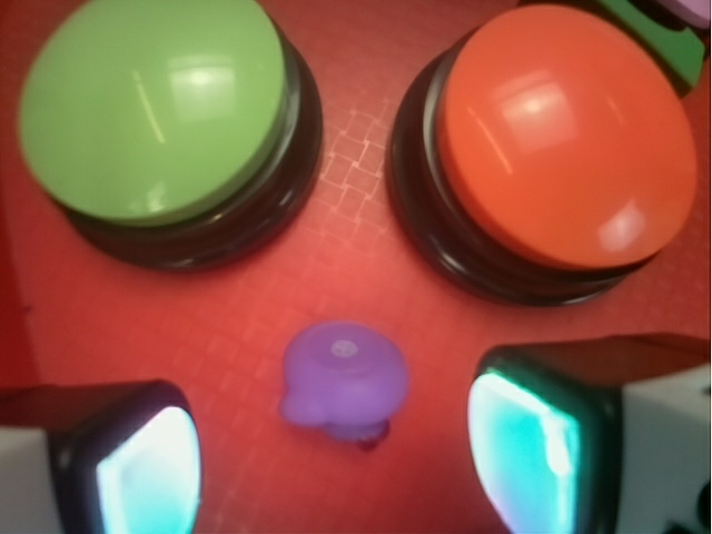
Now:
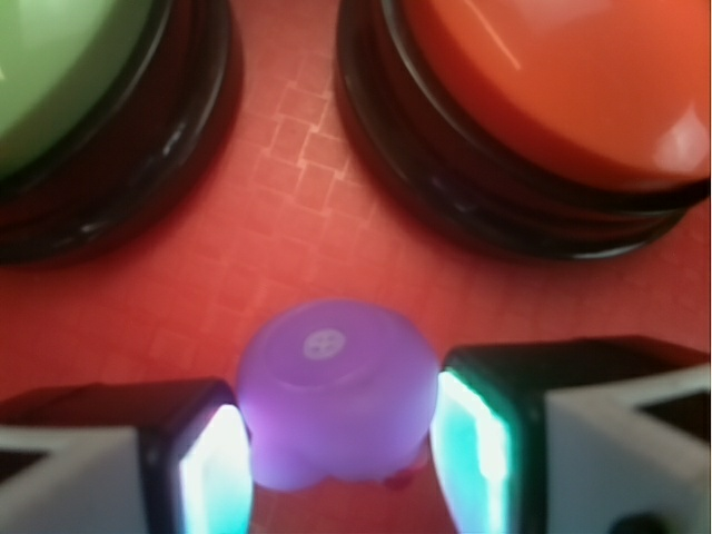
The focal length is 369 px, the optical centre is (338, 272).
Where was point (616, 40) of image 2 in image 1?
[562, 180]
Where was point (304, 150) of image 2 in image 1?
[359, 211]
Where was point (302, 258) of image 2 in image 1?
[351, 284]
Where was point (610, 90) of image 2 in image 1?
[551, 212]
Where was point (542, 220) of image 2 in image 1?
[510, 279]
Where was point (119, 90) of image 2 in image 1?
[261, 176]
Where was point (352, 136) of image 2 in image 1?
[393, 205]
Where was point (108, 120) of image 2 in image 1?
[252, 192]
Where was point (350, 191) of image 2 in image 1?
[388, 243]
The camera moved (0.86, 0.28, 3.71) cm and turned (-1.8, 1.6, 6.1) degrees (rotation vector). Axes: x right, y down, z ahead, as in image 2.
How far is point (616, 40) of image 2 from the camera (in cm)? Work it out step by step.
Match in image 1: (562, 180)
Lens distortion: too large to triangulate
Depth by eye ≈ 4.5 cm
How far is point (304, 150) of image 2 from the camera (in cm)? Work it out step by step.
Match in image 1: (359, 211)
Lens distortion: small
Corrected for the turn = (359, 211) rotated by (1.8, -1.6, -6.1) degrees = (342, 198)
Shift in y = 198 − 150 = 48 px
Pixels from centre = 198 − 272 = -74 px
Depth = (focal length × move down − pixels from centre × move ahead) / shift = (369 × 0.28 − (-74) × 3.71) / 48 = (103.32 − (-274.54)) / 48 = 377.86 / 48 = 7.9 cm
